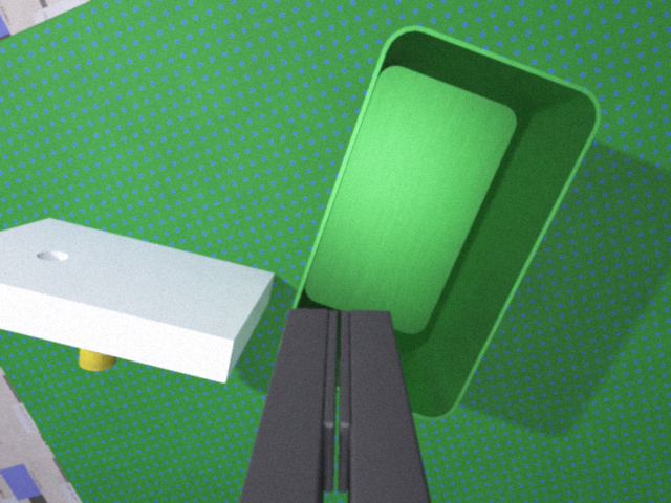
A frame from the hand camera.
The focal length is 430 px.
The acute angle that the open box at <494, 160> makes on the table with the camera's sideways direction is 71°.
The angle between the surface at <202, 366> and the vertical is 90°.
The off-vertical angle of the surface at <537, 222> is 0°.
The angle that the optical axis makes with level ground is 74°.
